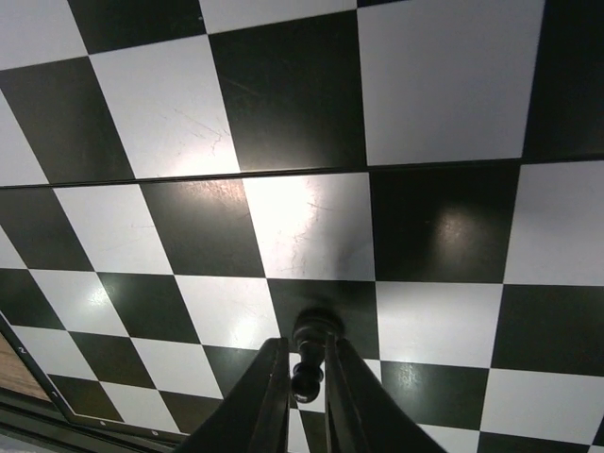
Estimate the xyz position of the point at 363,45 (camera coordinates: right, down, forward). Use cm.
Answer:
(1.2, -3.5, 7.2)

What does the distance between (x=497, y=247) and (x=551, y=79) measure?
0.038 m

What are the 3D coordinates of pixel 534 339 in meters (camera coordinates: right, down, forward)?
(0.063, 0.031, 0.098)

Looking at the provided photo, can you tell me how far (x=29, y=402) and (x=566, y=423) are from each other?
287 millimetres

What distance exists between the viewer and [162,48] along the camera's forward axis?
0.267 ft

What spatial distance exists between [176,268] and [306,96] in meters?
0.068

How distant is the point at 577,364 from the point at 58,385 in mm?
213

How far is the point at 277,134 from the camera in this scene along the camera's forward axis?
0.281 feet

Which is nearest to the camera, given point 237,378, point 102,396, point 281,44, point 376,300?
point 281,44

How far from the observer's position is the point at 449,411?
121 mm

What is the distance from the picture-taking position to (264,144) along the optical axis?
8.8 cm

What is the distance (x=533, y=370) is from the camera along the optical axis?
0.341 feet

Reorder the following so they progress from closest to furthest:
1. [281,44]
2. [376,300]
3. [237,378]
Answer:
[281,44], [376,300], [237,378]

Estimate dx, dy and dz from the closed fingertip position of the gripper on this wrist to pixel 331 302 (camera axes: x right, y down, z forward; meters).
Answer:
(0.008, -0.012, 0.013)

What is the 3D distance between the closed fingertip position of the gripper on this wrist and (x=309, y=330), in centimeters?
1.4

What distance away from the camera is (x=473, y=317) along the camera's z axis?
0.099 m

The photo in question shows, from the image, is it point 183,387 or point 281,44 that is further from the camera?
point 183,387

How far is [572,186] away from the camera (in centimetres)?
7.6

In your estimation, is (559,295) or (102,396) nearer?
(559,295)

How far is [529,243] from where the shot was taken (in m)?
0.085

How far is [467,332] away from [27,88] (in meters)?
0.135

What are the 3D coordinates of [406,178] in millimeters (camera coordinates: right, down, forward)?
(24, -11, 84)

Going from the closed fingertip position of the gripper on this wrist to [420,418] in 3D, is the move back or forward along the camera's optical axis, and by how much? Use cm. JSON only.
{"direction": "forward", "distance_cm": 3.1}

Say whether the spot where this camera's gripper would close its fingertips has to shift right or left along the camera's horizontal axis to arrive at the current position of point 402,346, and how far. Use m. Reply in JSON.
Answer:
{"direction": "right", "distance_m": 0.029}

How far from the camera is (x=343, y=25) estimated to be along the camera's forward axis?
0.232ft

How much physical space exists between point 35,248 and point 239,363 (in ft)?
0.272
